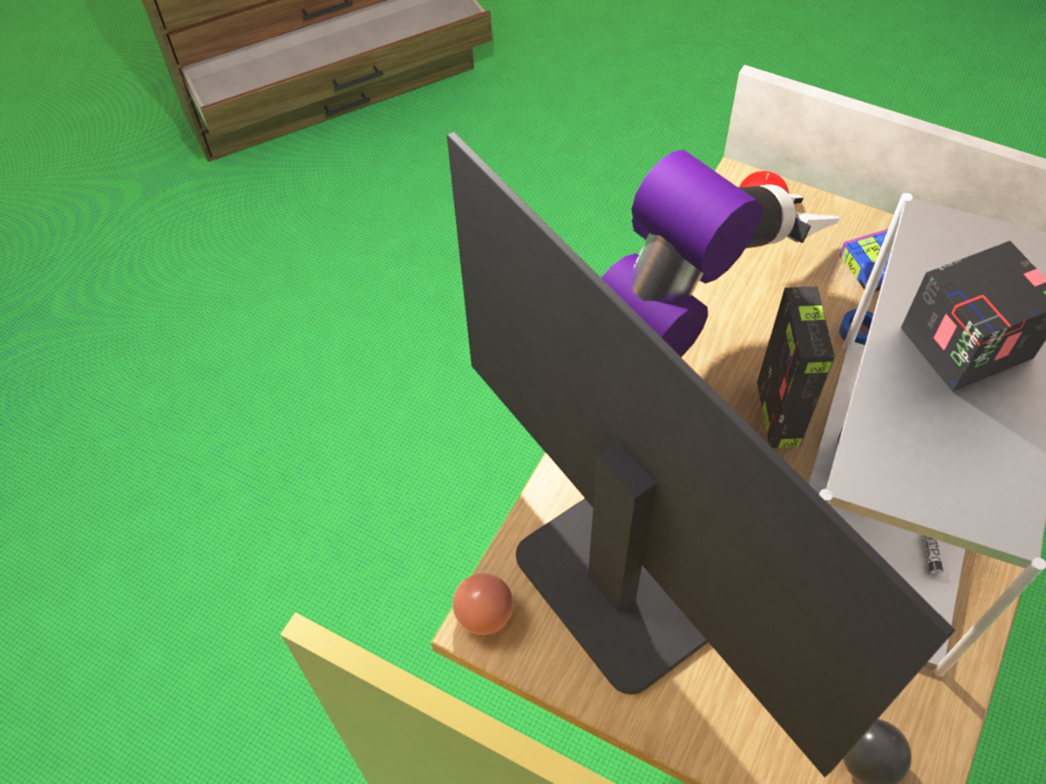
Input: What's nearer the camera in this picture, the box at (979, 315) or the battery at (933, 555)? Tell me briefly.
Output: The box.
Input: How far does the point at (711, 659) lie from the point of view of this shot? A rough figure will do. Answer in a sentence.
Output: It's roughly 1137mm from the lens.
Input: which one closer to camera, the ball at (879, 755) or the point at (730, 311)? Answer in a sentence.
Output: The ball at (879, 755) is closer.
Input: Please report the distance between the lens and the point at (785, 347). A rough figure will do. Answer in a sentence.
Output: The point at (785, 347) sits about 1186mm away.
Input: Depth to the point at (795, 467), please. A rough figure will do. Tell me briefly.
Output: Close to 1269mm.
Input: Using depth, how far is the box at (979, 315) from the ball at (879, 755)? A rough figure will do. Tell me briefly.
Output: About 434mm, straight-line.
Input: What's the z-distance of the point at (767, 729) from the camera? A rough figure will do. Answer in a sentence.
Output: It's roughly 1094mm from the lens.
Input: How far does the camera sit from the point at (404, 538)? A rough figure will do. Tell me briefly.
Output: Maybe 2182mm.
